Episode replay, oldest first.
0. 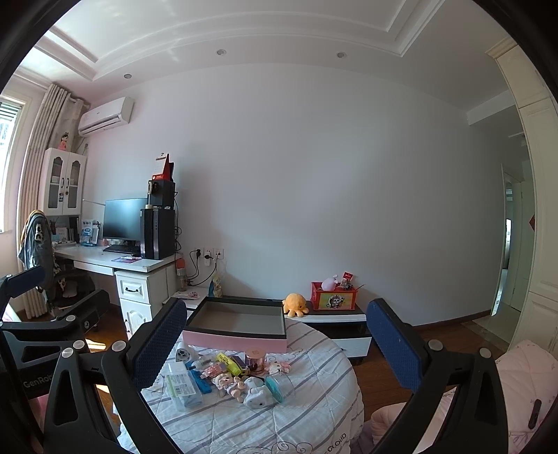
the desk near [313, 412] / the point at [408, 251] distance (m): 1.79
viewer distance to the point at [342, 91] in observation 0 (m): 1.57
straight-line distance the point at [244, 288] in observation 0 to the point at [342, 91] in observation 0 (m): 1.96
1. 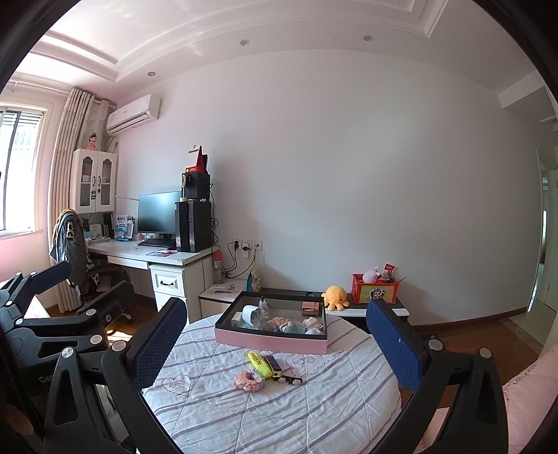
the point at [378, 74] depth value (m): 1.32
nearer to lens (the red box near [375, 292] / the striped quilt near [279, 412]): striped quilt
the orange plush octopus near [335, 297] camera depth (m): 1.32
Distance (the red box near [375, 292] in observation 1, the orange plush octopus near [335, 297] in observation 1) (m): 0.30
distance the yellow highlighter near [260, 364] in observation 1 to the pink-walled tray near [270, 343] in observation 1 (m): 0.08
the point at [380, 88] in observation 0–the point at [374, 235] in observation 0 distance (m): 1.49
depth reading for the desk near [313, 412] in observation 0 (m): 0.29
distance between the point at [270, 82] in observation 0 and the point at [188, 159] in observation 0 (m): 1.03
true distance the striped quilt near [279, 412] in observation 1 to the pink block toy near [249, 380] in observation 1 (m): 0.09
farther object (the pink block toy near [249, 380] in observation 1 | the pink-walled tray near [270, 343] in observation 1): pink-walled tray
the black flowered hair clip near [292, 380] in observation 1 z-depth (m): 0.36
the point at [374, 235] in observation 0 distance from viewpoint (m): 1.66
